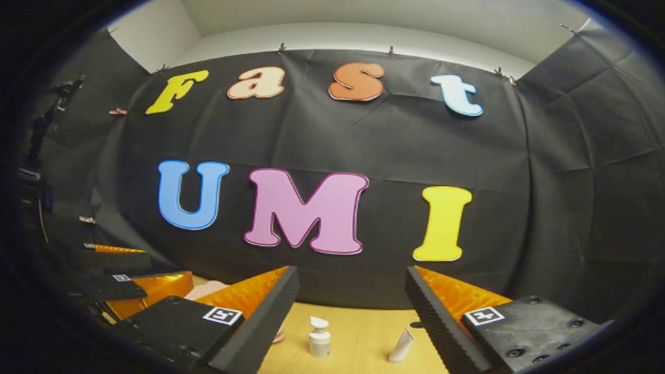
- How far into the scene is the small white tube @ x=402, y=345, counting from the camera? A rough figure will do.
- 0.36 m
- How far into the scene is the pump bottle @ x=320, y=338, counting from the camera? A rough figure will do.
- 0.40 m
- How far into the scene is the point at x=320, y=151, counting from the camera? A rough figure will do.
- 0.70 m
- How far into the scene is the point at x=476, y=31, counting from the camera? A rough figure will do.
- 1.33 m
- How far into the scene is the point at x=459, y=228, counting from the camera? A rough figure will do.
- 0.62 m
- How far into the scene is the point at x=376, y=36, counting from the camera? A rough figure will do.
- 1.46 m
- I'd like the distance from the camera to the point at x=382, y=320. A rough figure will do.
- 0.63 m
